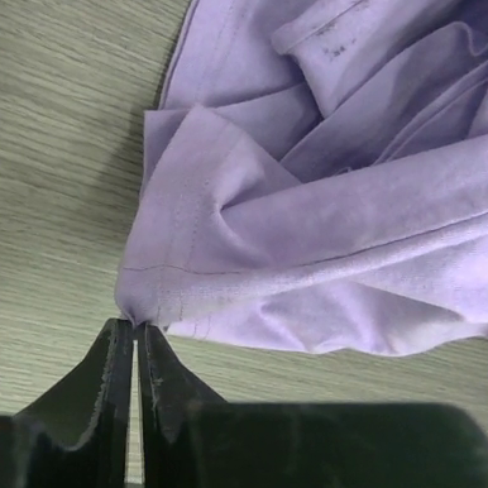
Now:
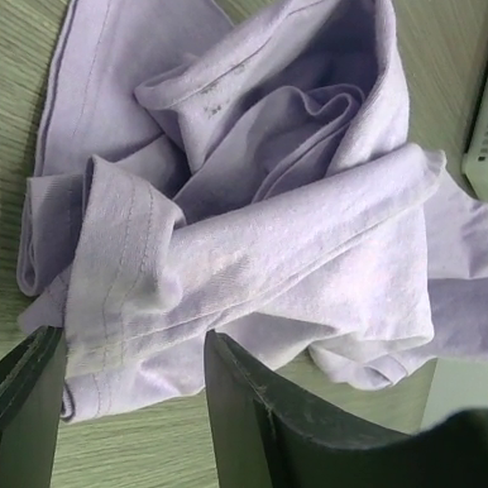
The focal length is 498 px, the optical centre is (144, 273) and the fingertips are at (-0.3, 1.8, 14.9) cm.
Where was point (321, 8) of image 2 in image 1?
out of view
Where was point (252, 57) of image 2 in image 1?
out of view
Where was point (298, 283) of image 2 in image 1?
[408, 259]
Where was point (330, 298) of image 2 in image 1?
[456, 281]
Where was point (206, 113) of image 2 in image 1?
[327, 55]
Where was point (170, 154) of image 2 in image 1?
[309, 100]
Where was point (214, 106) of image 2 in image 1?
[336, 48]
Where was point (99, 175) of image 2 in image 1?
[188, 119]
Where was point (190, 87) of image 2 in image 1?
[304, 29]
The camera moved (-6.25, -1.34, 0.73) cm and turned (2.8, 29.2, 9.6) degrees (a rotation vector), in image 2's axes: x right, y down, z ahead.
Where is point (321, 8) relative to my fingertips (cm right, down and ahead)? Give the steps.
Same point in image 1: out of view, so can't triangulate
Estimated depth: about 17.2 cm
Right of the camera: about 6.2 cm
Down from the camera: about -9.3 cm
From the fingertips = (right, down, depth) - fingertips = (6.2, -9.3, 17.2) - (-0.3, 1.8, 14.9) = (6.5, -11.1, 2.3) cm
Would closing now pinch that exact spot? no
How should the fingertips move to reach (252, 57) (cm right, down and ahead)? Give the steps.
Same point in image 1: out of view, so can't triangulate
Estimated depth: about 17.0 cm
Right of the camera = (x - centre x) * depth / focal length = (252 - 144) * 17.0 / 498 = 3.7 cm
Down from the camera = (y - centre y) * depth / focal length = (57 - 273) * 17.0 / 498 = -7.4 cm
From the fingertips = (right, down, depth) - fingertips = (3.7, -7.4, 17.0) - (-0.3, 1.8, 14.9) = (4.0, -9.2, 2.1) cm
Would closing now pinch that exact spot? no
